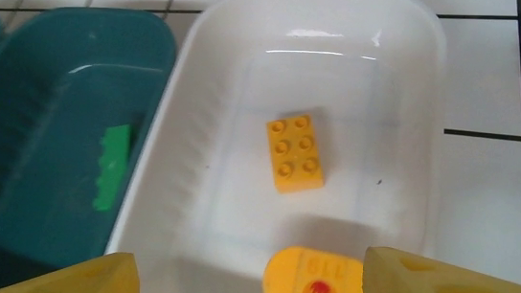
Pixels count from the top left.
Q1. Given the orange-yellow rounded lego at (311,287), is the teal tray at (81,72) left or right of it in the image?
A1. left

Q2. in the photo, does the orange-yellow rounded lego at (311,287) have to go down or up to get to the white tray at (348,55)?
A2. up

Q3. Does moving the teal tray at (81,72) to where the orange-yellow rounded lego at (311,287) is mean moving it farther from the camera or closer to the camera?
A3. closer

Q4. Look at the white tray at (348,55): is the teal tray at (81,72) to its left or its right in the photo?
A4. left

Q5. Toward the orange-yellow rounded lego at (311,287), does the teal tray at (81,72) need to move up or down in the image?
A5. down

